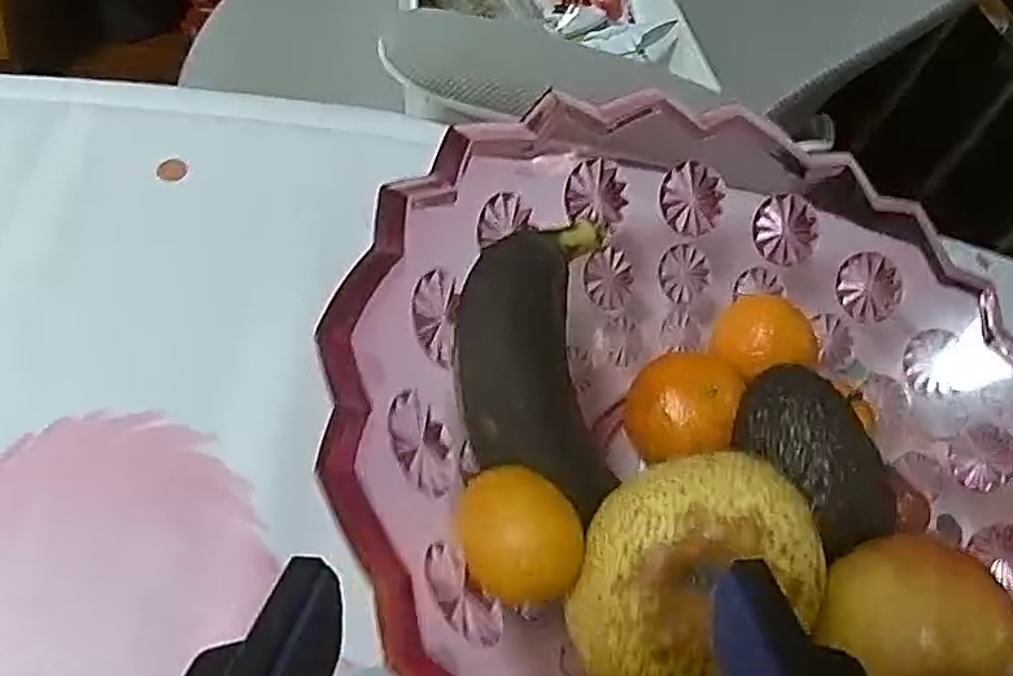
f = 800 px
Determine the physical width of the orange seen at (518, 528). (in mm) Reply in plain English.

30 millimeters, roughly.

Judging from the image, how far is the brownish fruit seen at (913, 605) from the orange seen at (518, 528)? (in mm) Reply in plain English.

Roughly 102 millimeters in a straight line.

